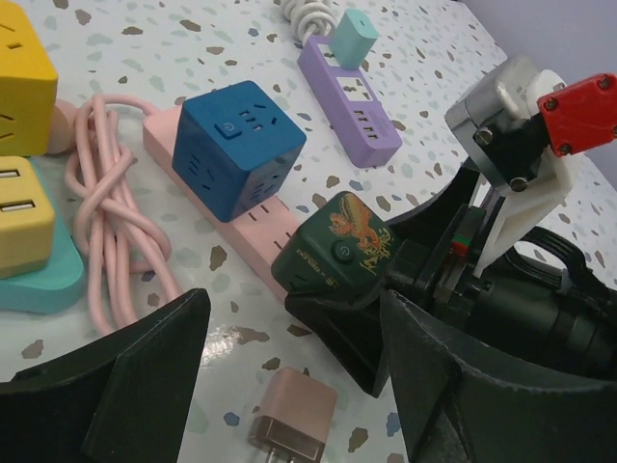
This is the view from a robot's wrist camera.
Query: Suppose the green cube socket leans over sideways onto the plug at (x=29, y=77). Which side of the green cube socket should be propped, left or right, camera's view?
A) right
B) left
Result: B
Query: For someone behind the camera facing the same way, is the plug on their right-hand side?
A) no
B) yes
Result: A
